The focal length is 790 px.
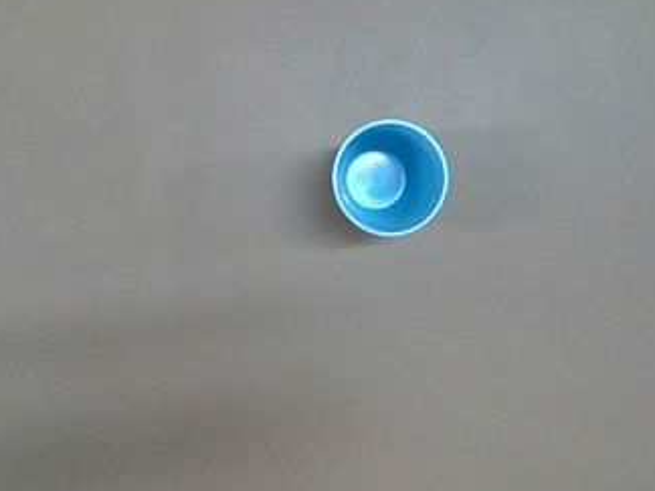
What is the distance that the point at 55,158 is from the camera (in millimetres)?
632

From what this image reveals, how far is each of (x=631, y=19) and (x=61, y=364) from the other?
54.1 centimetres

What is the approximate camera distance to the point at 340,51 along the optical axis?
0.63m

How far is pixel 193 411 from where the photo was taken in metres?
0.65

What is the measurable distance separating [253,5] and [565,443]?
0.44 meters

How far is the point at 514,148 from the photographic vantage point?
641 millimetres

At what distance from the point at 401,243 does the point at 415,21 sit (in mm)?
176

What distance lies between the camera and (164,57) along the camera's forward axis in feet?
2.06

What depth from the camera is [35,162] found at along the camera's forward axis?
24.86 inches

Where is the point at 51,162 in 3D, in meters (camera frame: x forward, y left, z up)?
(0.632, 0.222, 0.066)

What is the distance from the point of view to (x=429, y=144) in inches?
22.27

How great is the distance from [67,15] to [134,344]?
267 mm

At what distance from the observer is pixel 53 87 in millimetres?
628

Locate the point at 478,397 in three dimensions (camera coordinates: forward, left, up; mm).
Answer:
(654, -127, -129)

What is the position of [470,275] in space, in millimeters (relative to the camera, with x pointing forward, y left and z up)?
(647, -117, -26)

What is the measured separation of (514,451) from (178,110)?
0.40m

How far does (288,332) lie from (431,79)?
23.5 centimetres

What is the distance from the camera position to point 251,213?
2.097 feet
